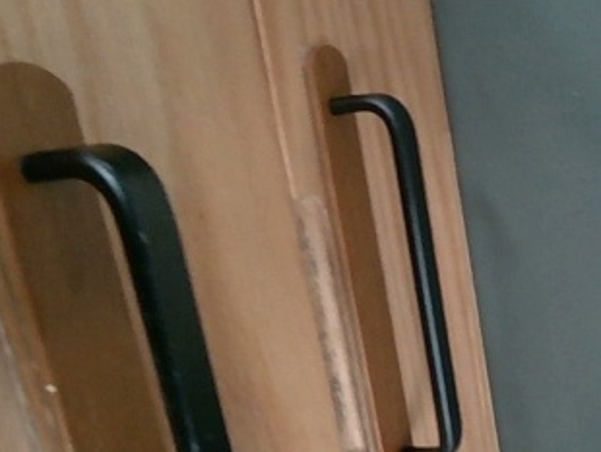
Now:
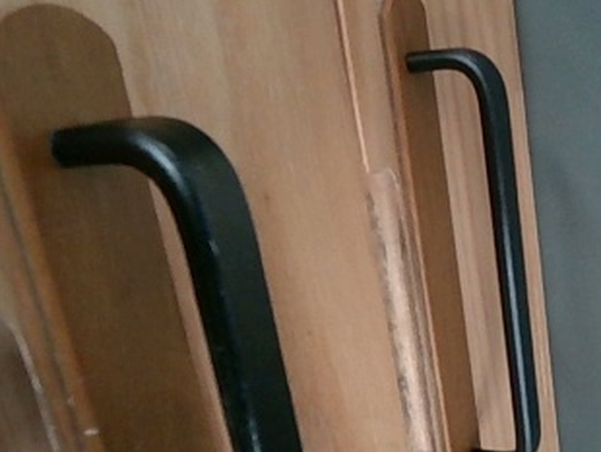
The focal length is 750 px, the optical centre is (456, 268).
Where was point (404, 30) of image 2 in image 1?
[327, 79]
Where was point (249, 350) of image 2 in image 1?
[173, 318]
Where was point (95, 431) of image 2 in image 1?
[54, 388]
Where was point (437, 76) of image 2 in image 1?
[358, 118]
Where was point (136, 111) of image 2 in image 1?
[88, 141]
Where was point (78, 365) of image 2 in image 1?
[41, 337]
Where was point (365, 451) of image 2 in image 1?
[297, 437]
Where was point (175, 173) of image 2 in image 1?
[114, 183]
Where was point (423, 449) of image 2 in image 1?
[357, 445]
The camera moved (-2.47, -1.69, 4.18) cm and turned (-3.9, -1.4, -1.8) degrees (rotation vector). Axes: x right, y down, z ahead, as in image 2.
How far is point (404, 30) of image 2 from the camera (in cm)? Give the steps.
Same point in image 1: (327, 79)
Lens distortion: small
Corrected for the turn = (327, 79) rotated by (3.9, 1.4, 1.8) degrees = (350, 21)
Parallax in x = 350 − 404 = -54 px
Pixels from centre = 350 − 456 = -106 px
Depth = (focal length × move right − pixels from centre × move ahead) / parallax = (750 × (-2.47) − (-106) × 4.18) / (-54) = (-1852.5 − (-443.08)) / (-54) = -1409.42 / (-54) = 26.1 cm
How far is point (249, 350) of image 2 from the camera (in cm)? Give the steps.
Same point in image 1: (173, 318)
Lens distortion: small
Corrected for the turn = (173, 318) rotated by (3.9, 1.4, 1.8) degrees = (194, 258)
Parallax in y = 258 − 350 = -92 px
Pixels from centre = 258 − 268 = -10 px
Depth = (focal length × move down − pixels from centre × move ahead) / parallax = (750 × (-1.69) − (-10) × 4.18) / (-92) = (-1267.5 − (-41.8)) / (-92) = -1225.7 / (-92) = 13.3 cm
